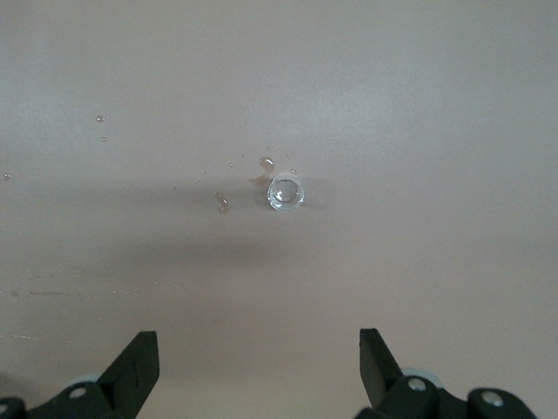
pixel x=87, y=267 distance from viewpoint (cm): 57.1
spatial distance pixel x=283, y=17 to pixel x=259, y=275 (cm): 39.7
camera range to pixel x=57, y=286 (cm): 57.9
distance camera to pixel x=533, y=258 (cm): 55.3
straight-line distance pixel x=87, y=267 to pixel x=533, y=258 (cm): 73.9
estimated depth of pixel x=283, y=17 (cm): 49.6
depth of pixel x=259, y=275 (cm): 56.8
